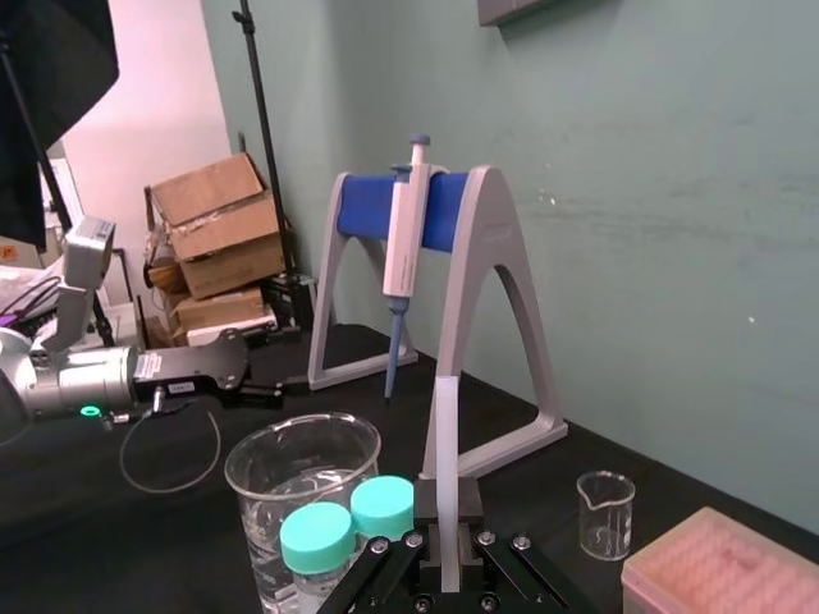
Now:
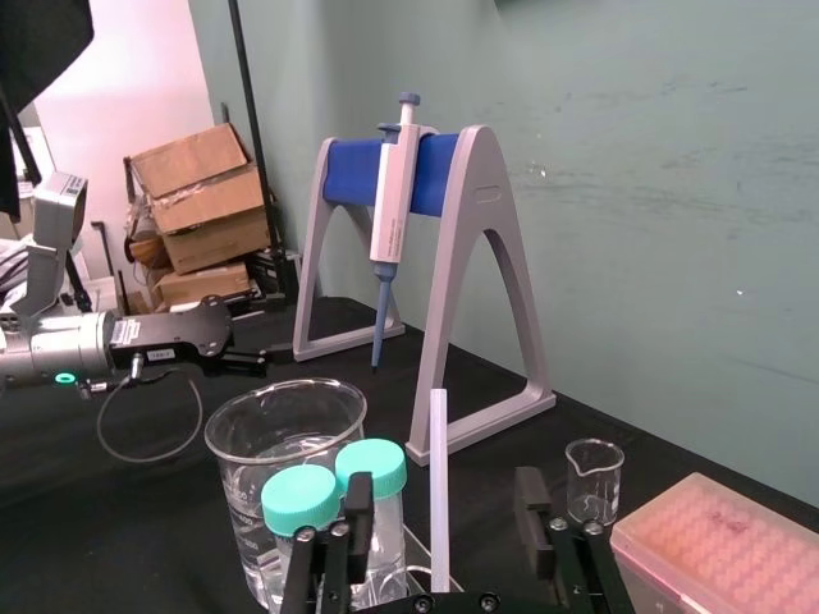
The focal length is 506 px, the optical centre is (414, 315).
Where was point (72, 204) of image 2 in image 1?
[101, 247]
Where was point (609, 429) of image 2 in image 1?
[621, 460]
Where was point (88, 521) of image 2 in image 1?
[110, 551]
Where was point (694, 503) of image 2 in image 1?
[705, 538]
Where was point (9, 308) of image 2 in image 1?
[40, 345]
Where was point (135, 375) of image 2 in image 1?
[156, 408]
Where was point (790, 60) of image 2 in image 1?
[792, 94]
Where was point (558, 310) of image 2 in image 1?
[570, 336]
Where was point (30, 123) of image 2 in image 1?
[56, 155]
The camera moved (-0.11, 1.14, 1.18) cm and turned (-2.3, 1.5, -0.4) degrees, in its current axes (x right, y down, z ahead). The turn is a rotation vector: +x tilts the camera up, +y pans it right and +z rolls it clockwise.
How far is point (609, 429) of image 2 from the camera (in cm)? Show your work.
In image 1: (621, 460)
Lens distortion: small
Without the rotation = (621, 460) rotated by (2.3, -1.5, 0.4) degrees = (603, 438)
Parallax in y = 438 − 429 = 9 px, too small to triangulate
Depth by eye ≈ 46.7 cm
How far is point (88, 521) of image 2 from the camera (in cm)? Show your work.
In image 1: (110, 551)
Lens distortion: small
Without the rotation = (110, 551) rotated by (2.3, -1.5, 0.4) degrees = (96, 528)
Parallax in x = 96 − 88 = 8 px, too small to triangulate
Depth by eye ≈ 39.9 cm
